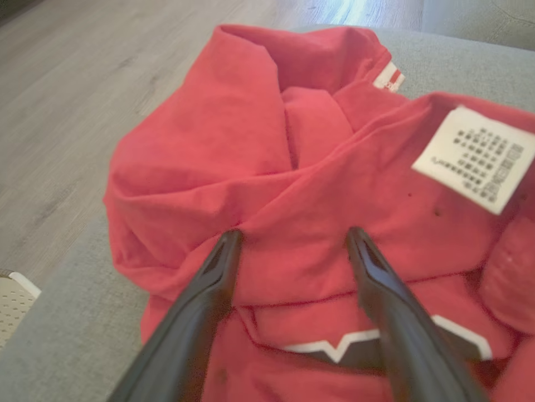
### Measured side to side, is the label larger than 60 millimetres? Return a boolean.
False

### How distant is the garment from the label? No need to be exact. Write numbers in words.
Fifty-two millimetres

